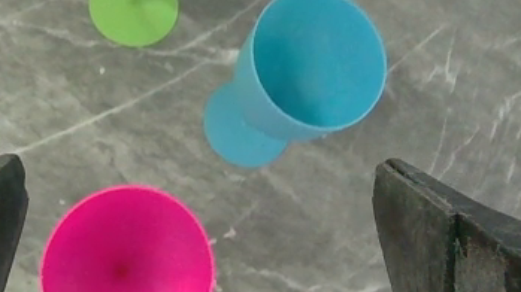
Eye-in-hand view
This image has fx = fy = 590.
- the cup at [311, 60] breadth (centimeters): 7.8
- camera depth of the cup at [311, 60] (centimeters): 39.4
